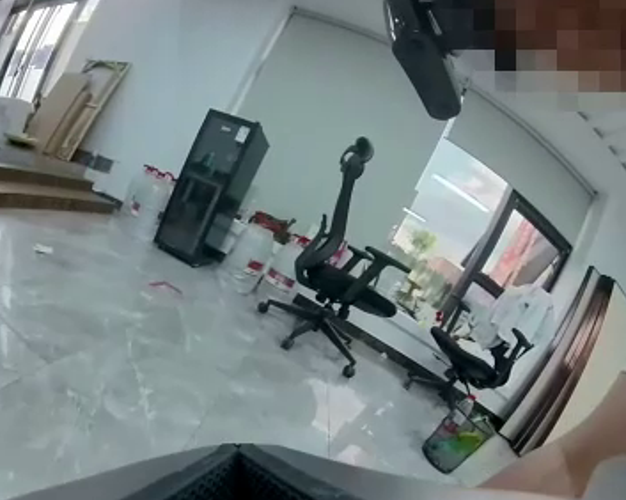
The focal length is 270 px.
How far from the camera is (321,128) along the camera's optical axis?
2469 mm

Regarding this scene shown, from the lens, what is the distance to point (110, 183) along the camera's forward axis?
2.277 m

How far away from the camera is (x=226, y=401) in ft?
2.284

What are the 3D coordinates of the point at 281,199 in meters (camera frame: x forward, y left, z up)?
(2.470, 0.276, 0.462)

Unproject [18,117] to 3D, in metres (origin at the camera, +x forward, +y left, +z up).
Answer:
(1.773, 2.953, 1.729)

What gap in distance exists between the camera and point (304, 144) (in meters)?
2.467

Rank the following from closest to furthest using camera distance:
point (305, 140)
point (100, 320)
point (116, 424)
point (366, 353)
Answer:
1. point (116, 424)
2. point (100, 320)
3. point (366, 353)
4. point (305, 140)

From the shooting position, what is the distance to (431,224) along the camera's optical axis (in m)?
2.547

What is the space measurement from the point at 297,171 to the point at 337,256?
839 mm

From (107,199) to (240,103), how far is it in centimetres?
154.8

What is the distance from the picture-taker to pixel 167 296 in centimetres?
113.2

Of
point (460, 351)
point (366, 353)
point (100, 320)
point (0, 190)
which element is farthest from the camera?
point (366, 353)

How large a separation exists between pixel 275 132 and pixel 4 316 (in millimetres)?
2448

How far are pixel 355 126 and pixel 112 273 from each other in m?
2.289

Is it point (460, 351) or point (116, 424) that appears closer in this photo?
point (116, 424)

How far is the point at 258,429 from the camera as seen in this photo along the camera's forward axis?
2.164 ft

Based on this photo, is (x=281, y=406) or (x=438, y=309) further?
(x=438, y=309)

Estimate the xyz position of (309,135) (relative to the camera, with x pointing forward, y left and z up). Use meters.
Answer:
(2.467, 0.002, 1.033)

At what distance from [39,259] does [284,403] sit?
47.28 inches

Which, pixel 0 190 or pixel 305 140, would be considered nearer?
pixel 0 190

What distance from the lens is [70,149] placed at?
196.1cm

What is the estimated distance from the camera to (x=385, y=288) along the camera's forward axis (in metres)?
2.567

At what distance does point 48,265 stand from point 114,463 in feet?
3.070
